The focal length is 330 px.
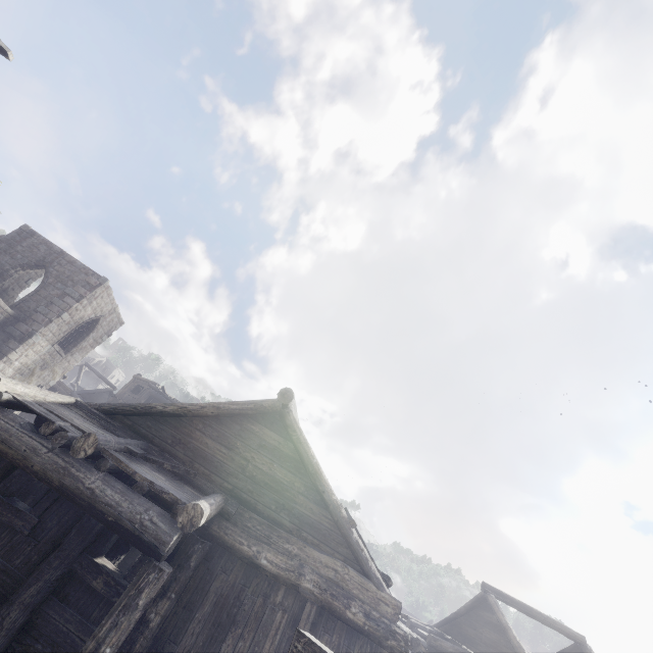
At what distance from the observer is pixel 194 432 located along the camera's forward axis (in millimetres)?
8211

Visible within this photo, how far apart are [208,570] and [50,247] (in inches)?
862

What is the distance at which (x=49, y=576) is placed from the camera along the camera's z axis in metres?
6.00

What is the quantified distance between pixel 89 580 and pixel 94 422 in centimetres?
309

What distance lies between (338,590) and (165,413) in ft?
18.5

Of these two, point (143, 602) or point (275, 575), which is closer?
point (143, 602)

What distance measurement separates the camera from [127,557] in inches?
395

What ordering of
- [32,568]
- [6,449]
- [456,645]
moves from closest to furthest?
1. [6,449]
2. [32,568]
3. [456,645]

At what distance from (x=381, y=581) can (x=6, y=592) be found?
722 centimetres

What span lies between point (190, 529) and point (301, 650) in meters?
3.57

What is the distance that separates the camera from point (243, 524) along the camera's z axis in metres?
7.33

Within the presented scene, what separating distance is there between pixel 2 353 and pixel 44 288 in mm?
4171

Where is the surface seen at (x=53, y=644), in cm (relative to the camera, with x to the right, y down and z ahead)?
(-482, 562, 577)

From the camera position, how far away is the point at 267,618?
21.1 feet

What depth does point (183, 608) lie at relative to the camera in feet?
20.9

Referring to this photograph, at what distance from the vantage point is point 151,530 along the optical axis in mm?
5168

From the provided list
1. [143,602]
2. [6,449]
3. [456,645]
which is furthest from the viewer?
[456,645]

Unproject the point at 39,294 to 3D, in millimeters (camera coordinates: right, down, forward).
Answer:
(-16357, -1830, 18594)

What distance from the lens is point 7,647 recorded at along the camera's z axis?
5598 mm

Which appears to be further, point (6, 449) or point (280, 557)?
point (280, 557)

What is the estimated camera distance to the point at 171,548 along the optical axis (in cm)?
536

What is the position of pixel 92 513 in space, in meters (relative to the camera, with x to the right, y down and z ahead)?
(-3.75, 2.99, 5.22)

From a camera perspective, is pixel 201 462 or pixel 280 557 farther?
pixel 201 462
